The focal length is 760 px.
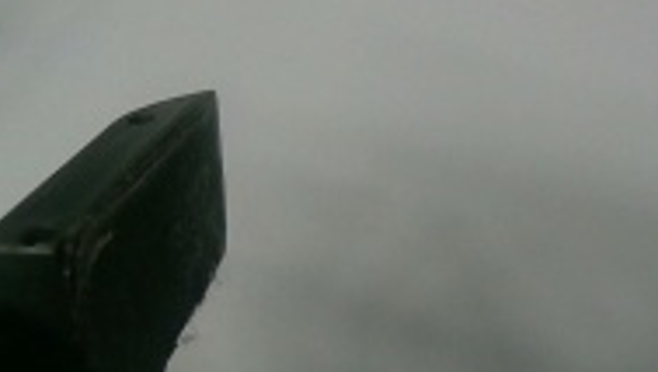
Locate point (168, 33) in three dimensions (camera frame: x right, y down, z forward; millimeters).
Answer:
(-35, -34, 172)

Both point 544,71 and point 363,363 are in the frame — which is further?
point 544,71

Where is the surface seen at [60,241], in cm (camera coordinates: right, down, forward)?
(-2.2, 0.4, 6.8)

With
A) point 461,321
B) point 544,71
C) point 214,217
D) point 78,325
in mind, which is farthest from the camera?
point 544,71

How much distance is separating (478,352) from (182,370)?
47 mm

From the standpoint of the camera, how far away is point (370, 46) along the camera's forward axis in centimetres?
15.6

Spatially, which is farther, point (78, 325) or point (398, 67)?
point (398, 67)

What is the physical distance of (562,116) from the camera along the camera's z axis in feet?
0.446

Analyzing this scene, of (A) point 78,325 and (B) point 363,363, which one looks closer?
(A) point 78,325

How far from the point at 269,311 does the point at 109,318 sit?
0.059m

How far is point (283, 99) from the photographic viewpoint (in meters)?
0.154

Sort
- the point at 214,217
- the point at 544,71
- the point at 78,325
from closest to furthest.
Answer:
the point at 78,325
the point at 214,217
the point at 544,71

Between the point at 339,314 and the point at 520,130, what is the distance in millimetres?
46

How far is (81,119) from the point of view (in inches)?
6.46

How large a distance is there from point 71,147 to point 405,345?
0.082 meters

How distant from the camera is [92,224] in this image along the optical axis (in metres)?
0.071

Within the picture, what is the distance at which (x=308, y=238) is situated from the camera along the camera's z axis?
13.6 cm

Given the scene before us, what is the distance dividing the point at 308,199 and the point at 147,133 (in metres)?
0.056

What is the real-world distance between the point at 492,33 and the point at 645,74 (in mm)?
32

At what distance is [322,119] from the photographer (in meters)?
0.149

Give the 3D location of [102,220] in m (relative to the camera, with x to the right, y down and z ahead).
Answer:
(-0.020, 0.003, 0.072)

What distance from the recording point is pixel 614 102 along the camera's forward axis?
135mm

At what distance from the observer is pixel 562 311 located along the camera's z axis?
4.62 inches
